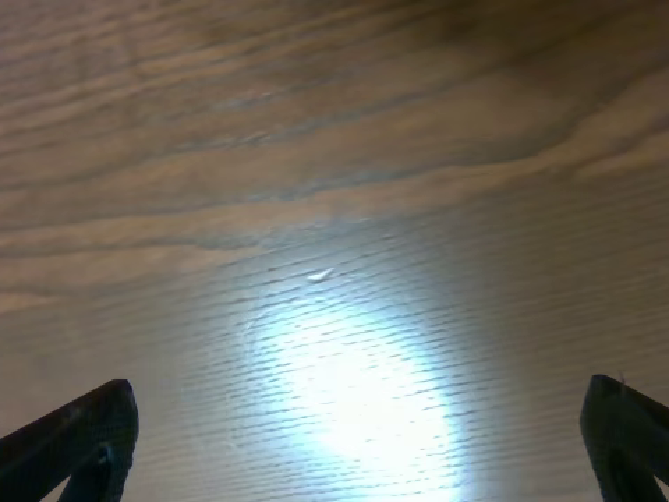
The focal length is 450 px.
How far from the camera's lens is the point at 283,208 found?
0.675ft

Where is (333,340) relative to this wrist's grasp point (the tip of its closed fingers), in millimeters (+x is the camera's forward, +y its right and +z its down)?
(126, -4, 9)

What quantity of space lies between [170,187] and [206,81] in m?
0.050

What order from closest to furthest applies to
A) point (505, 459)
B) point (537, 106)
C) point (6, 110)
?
point (537, 106) → point (6, 110) → point (505, 459)

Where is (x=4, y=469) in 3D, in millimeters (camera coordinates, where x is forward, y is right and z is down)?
(64, -45, 30)

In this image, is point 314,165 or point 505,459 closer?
point 314,165

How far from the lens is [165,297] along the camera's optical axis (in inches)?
8.77

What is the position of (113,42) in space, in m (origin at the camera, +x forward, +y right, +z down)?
(0.193, -0.093, -0.088)

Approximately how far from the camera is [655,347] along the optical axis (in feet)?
0.684

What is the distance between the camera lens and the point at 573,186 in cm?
19.2

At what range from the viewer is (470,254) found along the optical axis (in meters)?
0.204

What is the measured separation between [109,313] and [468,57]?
8.04 inches

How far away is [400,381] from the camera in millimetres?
224

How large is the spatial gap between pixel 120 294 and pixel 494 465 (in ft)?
0.685

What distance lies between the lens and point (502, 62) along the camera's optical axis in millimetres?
182

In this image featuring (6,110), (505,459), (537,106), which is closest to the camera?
(537,106)

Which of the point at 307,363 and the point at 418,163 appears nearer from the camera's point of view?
the point at 418,163

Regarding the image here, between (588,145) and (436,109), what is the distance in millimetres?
67

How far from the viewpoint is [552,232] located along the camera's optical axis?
19.8 cm

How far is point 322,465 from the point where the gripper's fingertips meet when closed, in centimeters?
16.6

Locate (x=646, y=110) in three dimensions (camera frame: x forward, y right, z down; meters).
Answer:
(0.181, 0.131, -0.059)

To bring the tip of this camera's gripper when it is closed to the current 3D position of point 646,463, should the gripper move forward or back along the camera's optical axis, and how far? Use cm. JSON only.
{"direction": "back", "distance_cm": 2.1}

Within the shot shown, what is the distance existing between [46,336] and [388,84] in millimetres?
208

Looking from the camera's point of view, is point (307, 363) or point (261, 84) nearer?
point (261, 84)

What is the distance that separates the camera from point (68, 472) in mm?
77

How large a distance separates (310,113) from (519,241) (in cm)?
10.9

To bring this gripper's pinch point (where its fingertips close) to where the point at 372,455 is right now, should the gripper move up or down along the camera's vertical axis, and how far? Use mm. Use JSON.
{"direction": "down", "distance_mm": 73}
